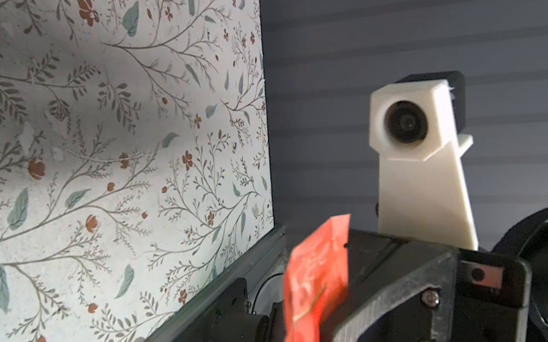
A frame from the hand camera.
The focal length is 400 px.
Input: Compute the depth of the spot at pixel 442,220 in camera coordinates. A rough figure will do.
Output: About 21 centimeters.
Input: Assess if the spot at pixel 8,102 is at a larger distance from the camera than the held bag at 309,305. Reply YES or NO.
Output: YES.
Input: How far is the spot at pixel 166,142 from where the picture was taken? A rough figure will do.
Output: About 38 centimeters.
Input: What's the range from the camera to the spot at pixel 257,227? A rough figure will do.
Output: About 59 centimeters.
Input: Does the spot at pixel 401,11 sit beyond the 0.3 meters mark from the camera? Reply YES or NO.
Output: YES.
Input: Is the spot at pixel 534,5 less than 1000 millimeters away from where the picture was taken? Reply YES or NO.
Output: YES.
